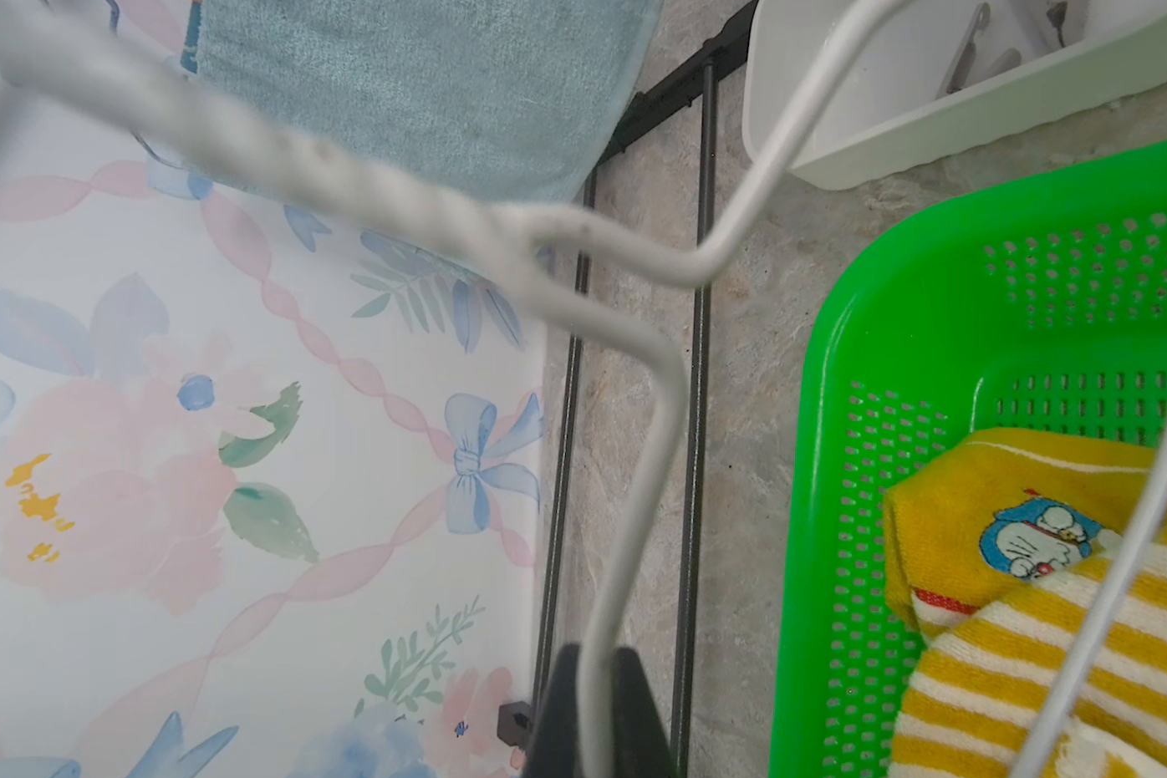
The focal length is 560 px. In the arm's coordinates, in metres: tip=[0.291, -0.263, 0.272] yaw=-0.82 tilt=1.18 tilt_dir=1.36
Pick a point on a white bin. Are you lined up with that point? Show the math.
White bin: pixel (952, 134)
Spot straight below the gripper: (1030, 630)
Gap right in the picture ≈ 0.000 m
Gap up in the picture ≈ 0.224 m
Picture right, in the arm's axes = (cos(yaw), sin(yaw)) = (cos(-0.82), sin(-0.82)) = (0.682, -0.731)
Picture up, in the arm's axes = (-sin(yaw), cos(yaw)) = (0.731, 0.682)
Move = gap right × picture right + gap up × picture up = 0.000 × (0.682, -0.731) + 0.224 × (0.731, 0.682) = (0.164, 0.153) m
Target = tip + move = (0.291, -0.263) + (0.164, 0.153) = (0.455, -0.110) m
Distance to move = √(0.164² + 0.153²) = 0.224 m
Lined up (within 0.02 m)? 0.224 ≥ 0.02, so no
